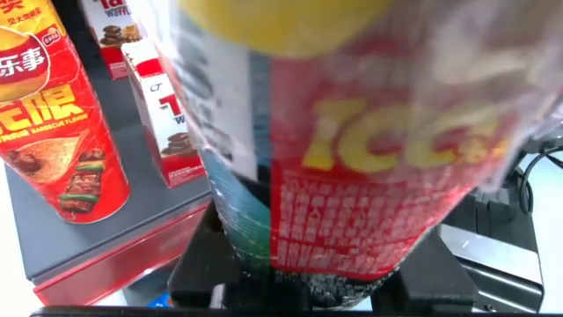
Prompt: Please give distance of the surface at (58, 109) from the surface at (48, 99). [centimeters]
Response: About 0.9 cm.

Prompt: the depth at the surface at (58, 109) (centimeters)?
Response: About 18.9 cm.

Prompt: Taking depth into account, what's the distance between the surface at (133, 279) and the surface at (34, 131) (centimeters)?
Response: About 15.4 cm.

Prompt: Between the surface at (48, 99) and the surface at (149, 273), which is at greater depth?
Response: The surface at (149, 273).

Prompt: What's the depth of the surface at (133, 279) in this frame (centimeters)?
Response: About 26.7 cm.

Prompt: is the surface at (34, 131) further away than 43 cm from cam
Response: No.

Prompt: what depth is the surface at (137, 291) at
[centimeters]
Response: About 27.5 cm.

